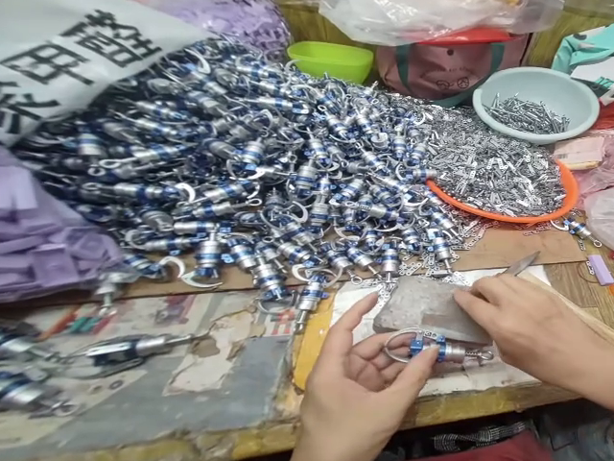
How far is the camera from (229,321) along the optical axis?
0.38m

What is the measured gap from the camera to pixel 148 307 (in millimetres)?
415

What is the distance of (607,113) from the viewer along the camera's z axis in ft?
1.13

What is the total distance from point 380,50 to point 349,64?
0.255ft

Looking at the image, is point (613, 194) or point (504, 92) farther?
point (504, 92)

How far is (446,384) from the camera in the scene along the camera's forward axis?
27.5 cm

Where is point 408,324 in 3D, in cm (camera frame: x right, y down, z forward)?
(7.9, 10.9, 26.8)

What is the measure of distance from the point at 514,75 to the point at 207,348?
0.68m

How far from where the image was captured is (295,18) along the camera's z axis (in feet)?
2.17

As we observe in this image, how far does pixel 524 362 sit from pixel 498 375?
0.354ft

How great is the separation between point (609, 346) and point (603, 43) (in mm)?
658

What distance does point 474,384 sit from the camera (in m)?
0.26

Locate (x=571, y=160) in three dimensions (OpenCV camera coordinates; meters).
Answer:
(0.401, -0.152, 0.369)

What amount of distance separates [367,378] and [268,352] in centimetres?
12.3

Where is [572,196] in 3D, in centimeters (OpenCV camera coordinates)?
(36.5, -6.2, 33.8)

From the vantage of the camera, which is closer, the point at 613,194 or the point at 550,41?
the point at 613,194

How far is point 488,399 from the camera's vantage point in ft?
0.82

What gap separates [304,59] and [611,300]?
0.77 m

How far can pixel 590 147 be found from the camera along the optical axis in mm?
344

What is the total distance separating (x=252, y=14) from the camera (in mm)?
594
